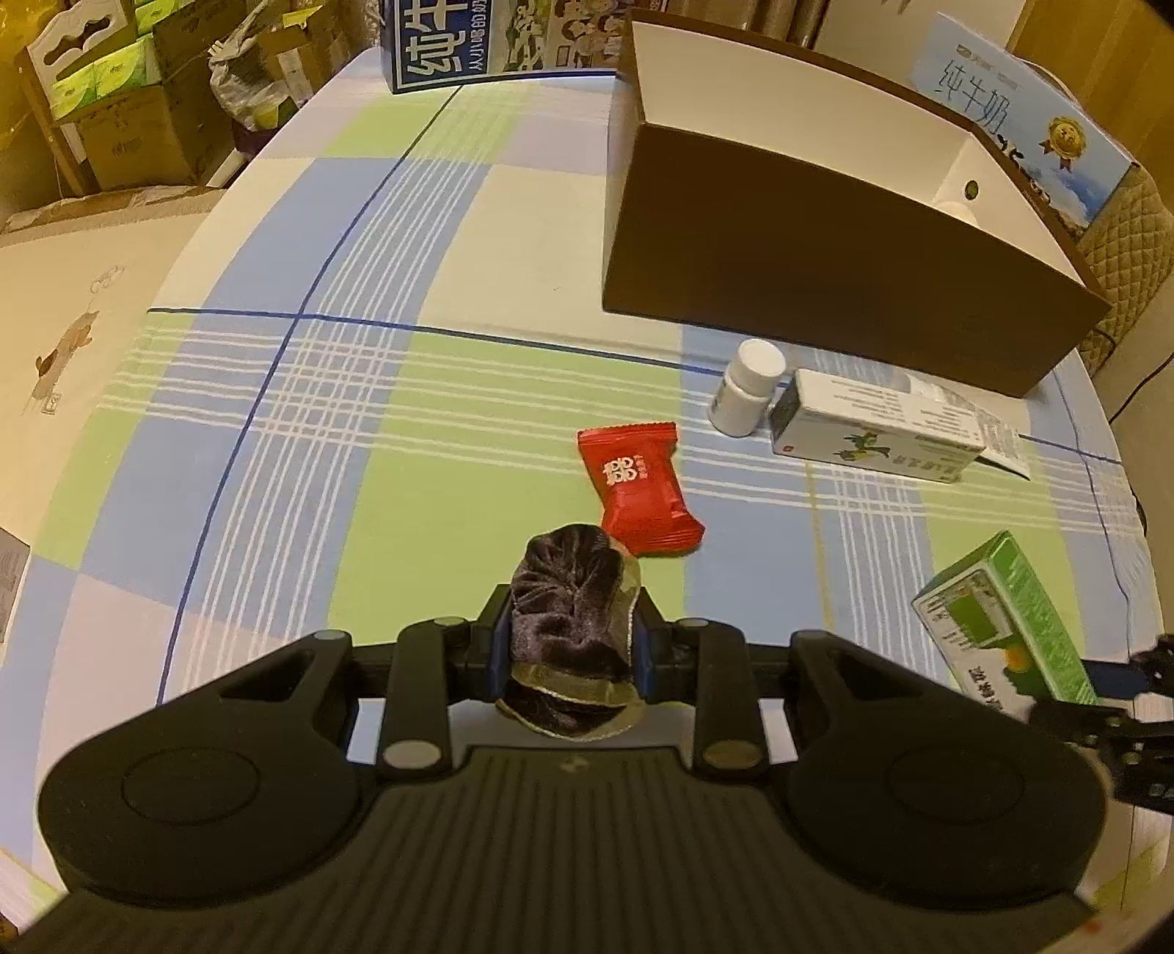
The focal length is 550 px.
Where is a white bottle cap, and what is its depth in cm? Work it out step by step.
Pixel: (756, 369)
Opposite edges: (735, 354), (780, 379)
Size in the image = √((780 − 735)² + (379 − 354)²) = 51 px
Actual size ≈ 2.4 cm
Distance from the camera = focal length × actual size / size in the image = 550 × 2.4 / 51 = 25.9 cm
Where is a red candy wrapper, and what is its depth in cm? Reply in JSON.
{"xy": [629, 461], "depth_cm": 23.6}
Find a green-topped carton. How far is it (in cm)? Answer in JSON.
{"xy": [988, 614], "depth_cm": 19.1}
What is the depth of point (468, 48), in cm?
39.8
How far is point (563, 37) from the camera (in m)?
0.419
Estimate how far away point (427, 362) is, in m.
0.273
